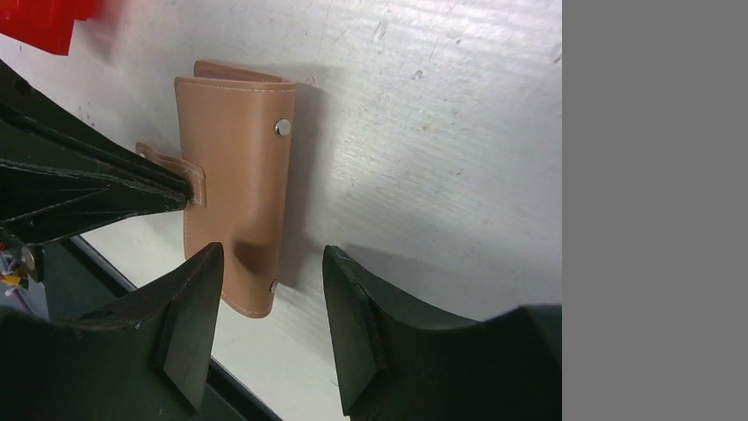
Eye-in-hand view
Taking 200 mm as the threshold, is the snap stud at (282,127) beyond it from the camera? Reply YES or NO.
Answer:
NO.
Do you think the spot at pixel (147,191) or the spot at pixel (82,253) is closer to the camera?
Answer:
That's the spot at pixel (147,191).
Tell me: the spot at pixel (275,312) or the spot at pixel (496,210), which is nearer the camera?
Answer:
Should be the spot at pixel (496,210).
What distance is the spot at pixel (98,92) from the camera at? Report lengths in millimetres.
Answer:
Maybe 237 mm.
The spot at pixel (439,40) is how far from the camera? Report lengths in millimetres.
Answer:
Approximately 112 mm.
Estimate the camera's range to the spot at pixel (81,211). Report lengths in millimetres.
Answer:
172 mm or so.
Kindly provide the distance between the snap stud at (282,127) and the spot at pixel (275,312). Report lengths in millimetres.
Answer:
About 107 mm apart.
